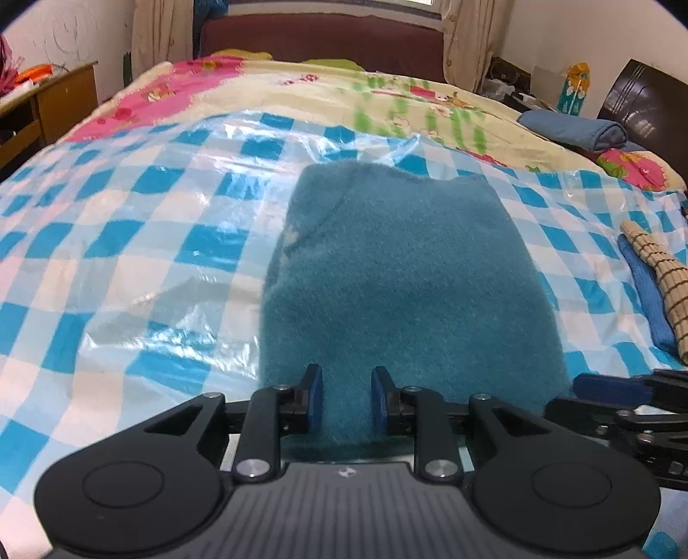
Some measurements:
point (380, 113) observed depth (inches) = 23
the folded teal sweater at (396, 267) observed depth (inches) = 8
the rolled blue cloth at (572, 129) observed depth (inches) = 27
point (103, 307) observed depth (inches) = 8
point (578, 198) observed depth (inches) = 20
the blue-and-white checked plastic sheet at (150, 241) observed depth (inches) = 10
